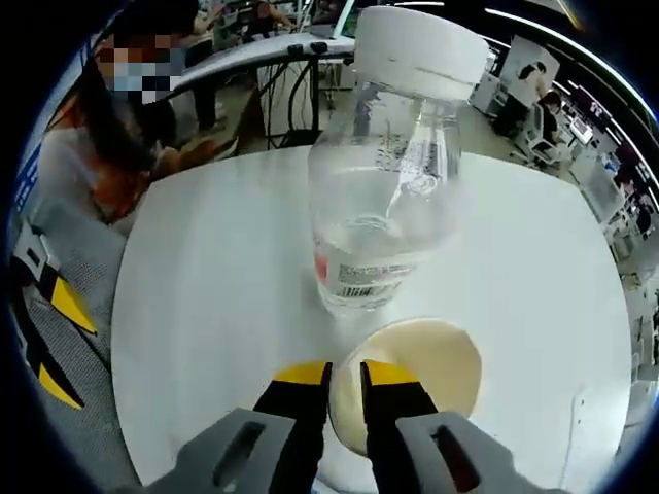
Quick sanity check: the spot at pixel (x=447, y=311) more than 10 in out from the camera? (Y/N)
N
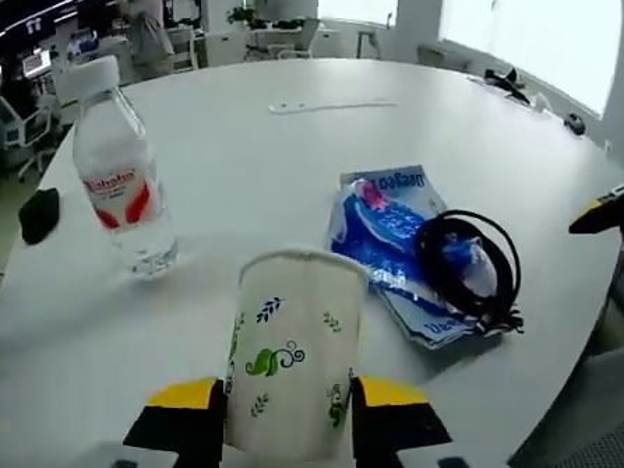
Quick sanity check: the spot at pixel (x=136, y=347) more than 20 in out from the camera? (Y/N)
N
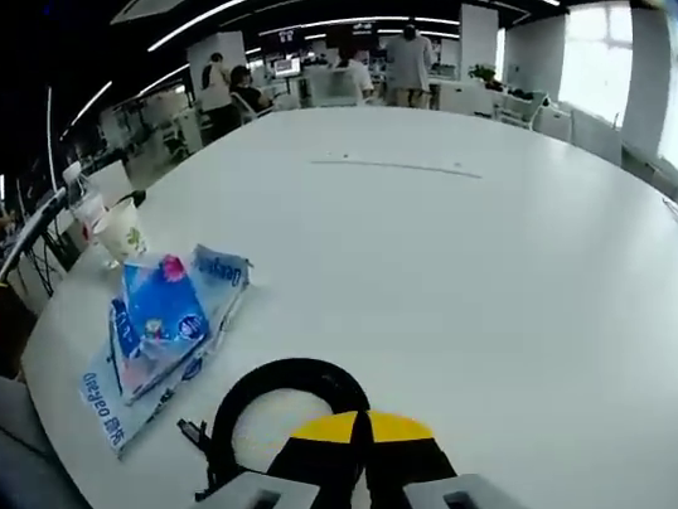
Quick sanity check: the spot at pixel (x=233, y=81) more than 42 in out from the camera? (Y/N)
Y
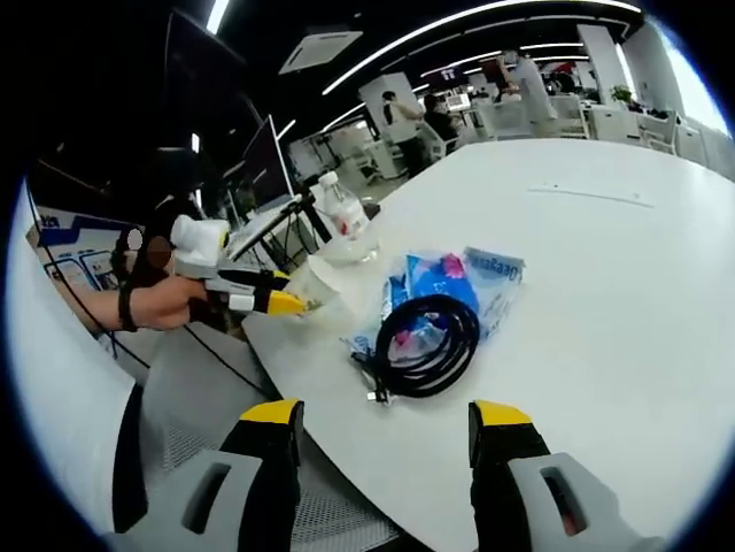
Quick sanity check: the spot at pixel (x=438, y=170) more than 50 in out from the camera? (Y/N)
N
